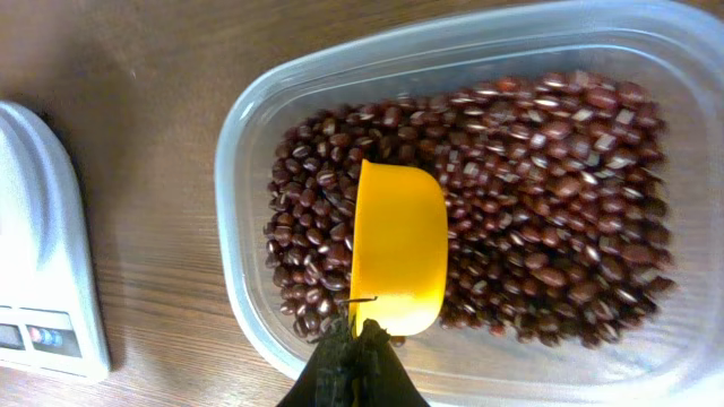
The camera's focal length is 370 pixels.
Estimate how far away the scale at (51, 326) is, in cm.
29.9
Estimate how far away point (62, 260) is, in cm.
26.5
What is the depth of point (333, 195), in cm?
14.4
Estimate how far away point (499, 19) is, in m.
0.097
